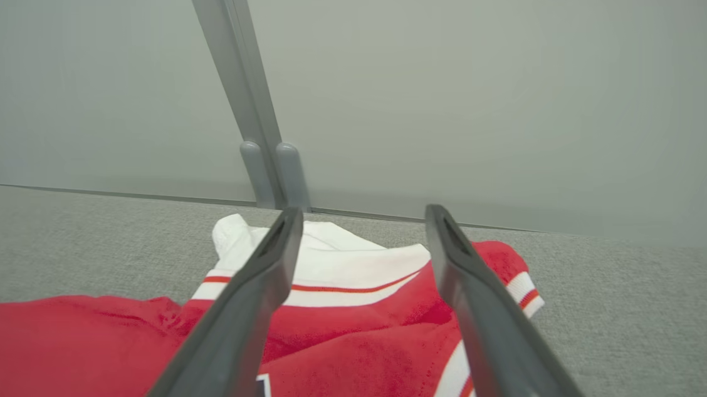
(1) Checking: how far is the spot at pixel 362,335 from my camera right now, in cm?
Solution: 14.8 cm
(2) Is the spot at pixel 363,33 nearer to the point the photo was taken from than the grey metal post at pixel 248,92? (yes/no)
Solution: yes
(3) Identify the one closer to the camera: the spot at pixel 216,317 or the spot at pixel 234,109.
Solution: the spot at pixel 216,317
(4) camera to the spot at pixel 218,159 distance pls
Measure in cm.
Solution: 58.5 cm
